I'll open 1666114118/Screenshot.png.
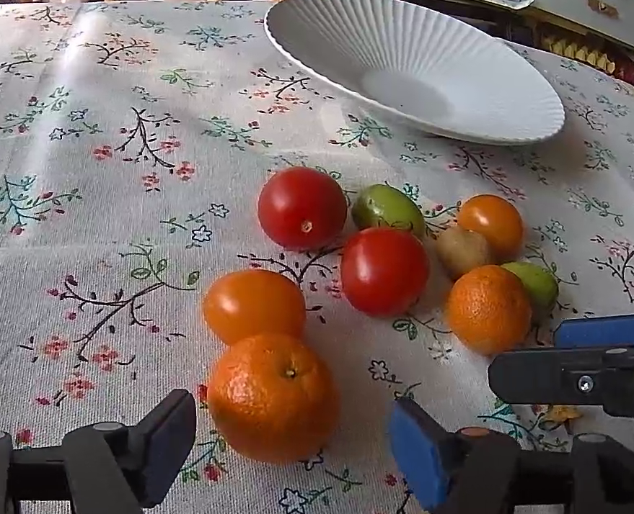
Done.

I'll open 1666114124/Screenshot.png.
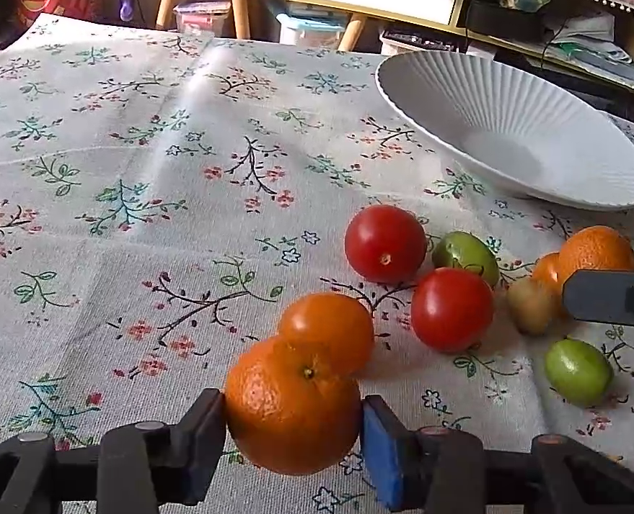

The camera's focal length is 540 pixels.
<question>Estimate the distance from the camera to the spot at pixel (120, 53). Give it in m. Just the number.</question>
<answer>0.407</answer>
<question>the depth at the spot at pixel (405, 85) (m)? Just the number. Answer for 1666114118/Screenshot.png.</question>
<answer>0.370</answer>
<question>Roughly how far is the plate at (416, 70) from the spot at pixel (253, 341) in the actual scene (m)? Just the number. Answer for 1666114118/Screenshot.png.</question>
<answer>0.294</answer>
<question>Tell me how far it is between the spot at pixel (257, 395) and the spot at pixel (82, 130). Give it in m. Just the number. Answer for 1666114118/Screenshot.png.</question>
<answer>0.187</answer>
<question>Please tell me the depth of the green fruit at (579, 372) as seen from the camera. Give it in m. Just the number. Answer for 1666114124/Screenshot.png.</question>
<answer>0.206</answer>
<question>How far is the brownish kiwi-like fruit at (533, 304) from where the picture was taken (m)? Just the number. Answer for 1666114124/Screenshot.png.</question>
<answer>0.235</answer>
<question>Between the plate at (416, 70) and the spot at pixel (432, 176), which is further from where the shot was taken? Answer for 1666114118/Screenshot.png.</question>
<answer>plate at (416, 70)</answer>
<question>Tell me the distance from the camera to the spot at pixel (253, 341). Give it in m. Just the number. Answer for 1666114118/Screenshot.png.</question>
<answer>0.162</answer>
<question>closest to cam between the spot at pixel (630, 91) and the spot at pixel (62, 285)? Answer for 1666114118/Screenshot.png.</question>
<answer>spot at pixel (62, 285)</answer>
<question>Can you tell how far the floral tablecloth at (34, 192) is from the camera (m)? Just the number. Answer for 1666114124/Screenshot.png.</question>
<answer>0.262</answer>
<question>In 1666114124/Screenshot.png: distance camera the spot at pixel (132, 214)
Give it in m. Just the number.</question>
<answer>0.263</answer>
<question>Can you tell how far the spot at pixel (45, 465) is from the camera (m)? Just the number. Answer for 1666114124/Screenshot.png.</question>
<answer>0.079</answer>
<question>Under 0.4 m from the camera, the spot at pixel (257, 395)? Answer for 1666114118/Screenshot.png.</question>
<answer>yes</answer>
